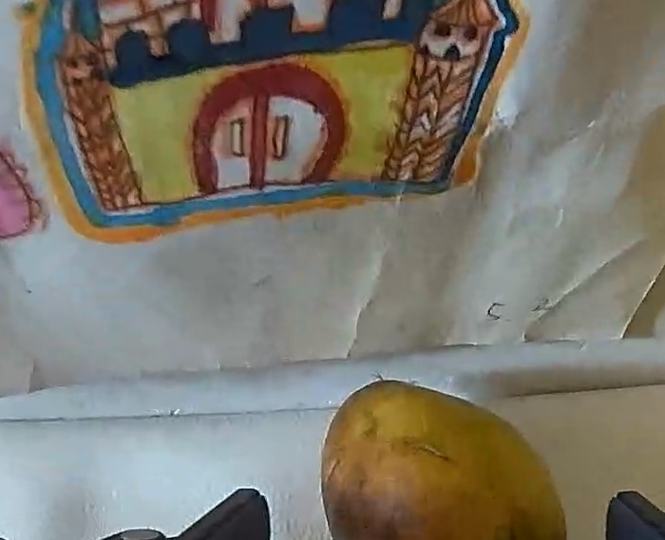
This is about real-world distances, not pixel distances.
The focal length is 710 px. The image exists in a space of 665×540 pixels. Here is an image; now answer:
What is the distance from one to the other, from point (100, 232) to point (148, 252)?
11 millimetres

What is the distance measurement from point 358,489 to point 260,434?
81 mm

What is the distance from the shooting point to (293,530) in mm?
177

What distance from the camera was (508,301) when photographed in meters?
0.166

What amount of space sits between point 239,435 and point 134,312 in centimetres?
5.6

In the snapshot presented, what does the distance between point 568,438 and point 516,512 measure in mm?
94

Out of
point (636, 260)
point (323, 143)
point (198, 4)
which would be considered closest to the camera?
point (198, 4)

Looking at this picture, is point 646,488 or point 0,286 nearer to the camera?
point 0,286

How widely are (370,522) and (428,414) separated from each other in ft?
0.069

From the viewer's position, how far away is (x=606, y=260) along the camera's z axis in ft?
0.520

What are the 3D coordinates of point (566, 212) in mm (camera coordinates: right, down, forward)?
(49, -13, 144)

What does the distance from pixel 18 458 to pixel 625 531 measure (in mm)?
164

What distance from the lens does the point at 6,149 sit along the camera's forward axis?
12.0 cm

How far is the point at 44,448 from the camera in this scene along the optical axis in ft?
0.624

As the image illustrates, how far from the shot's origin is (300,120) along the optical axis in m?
0.122

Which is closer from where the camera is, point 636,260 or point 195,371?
point 636,260

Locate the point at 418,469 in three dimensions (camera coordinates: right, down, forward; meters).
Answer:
(0.014, 0.032, 0.111)

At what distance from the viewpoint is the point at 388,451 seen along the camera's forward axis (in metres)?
0.115

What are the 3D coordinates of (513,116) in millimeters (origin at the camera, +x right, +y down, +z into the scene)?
(32, -28, 124)

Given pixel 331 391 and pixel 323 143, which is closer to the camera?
pixel 323 143

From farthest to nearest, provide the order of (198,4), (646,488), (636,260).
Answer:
(646,488) > (636,260) > (198,4)

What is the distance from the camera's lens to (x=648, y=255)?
0.524ft

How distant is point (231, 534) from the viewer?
0.365 feet
